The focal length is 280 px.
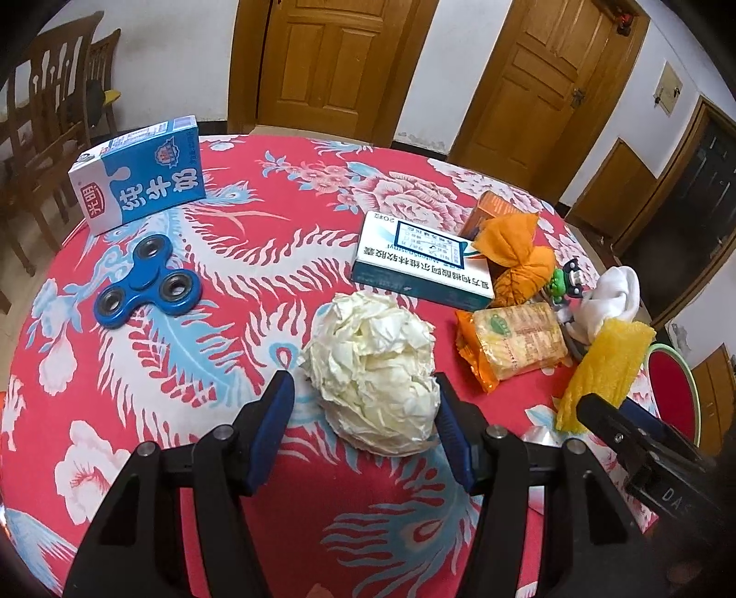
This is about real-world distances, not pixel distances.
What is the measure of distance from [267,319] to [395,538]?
12.5 centimetres

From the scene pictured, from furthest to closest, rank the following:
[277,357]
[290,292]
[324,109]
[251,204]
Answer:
[324,109], [251,204], [290,292], [277,357]

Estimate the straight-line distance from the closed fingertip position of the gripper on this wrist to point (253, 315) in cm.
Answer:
6.6

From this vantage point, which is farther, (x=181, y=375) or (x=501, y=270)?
(x=501, y=270)

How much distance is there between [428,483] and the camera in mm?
109

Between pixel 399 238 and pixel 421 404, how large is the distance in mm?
109

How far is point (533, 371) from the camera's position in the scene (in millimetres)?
159

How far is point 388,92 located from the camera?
124.5 cm

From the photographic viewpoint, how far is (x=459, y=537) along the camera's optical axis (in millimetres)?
94

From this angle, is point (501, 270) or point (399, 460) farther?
point (501, 270)

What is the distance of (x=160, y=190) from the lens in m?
0.16

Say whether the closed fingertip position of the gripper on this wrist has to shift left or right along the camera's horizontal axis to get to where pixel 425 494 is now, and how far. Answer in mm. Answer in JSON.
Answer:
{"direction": "right", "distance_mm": 28}

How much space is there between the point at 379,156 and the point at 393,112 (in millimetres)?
1340

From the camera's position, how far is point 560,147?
1470mm

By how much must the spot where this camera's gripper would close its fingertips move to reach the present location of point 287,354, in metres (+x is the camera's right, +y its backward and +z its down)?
(-0.037, -0.003, -0.010)

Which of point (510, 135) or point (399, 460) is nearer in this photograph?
point (399, 460)

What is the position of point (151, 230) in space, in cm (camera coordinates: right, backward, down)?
(-15.6, -15.9, -5.4)

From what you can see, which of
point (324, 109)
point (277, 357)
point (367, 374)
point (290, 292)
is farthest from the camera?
point (324, 109)

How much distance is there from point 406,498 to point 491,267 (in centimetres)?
15.2

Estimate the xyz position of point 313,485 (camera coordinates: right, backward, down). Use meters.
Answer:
(-0.022, -0.100, 0.076)

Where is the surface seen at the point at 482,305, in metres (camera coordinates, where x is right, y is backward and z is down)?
(0.074, -0.168, 0.001)

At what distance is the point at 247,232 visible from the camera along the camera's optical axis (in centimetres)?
17.6

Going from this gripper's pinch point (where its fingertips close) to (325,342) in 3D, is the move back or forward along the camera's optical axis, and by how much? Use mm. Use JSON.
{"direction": "back", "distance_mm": 26}

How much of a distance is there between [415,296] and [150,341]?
15.5cm

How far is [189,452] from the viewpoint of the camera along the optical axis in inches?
2.59

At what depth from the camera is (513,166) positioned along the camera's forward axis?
1723 millimetres

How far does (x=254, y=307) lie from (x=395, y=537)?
13.4cm
